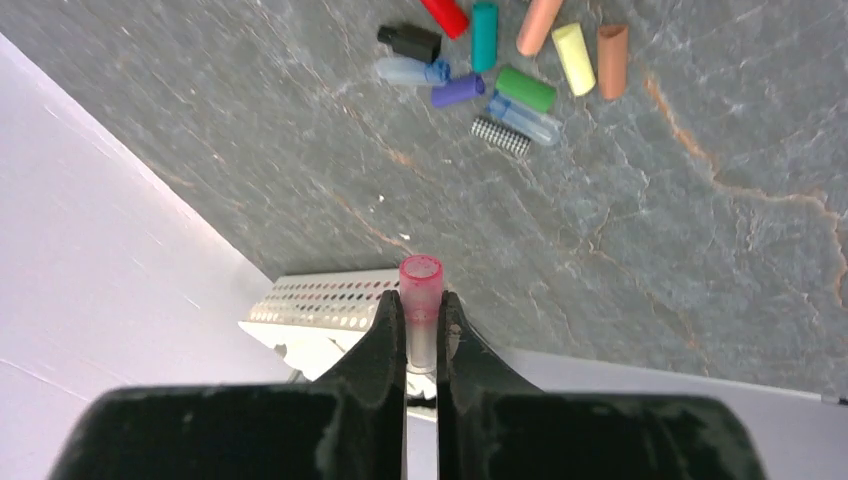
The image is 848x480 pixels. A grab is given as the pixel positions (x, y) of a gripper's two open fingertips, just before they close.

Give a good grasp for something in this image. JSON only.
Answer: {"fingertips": [[402, 8], [449, 107]]}

